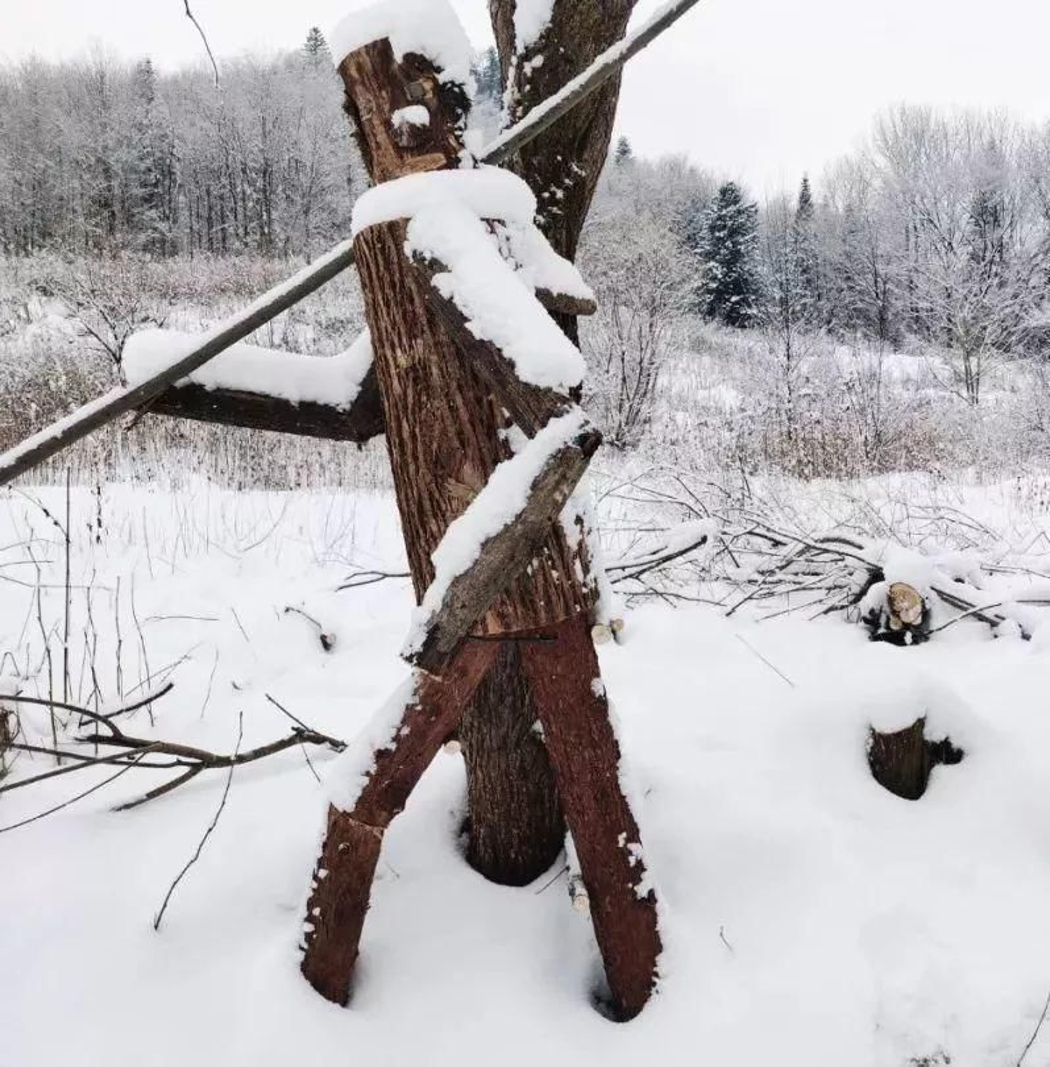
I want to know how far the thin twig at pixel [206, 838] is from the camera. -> I'd say 168.5 centimeters.
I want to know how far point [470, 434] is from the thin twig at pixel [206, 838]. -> About 97.1 centimeters, straight-line.
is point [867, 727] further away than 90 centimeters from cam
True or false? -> True.
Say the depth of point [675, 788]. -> 191.8 centimeters from the camera.
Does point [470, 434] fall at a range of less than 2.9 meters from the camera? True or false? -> True.
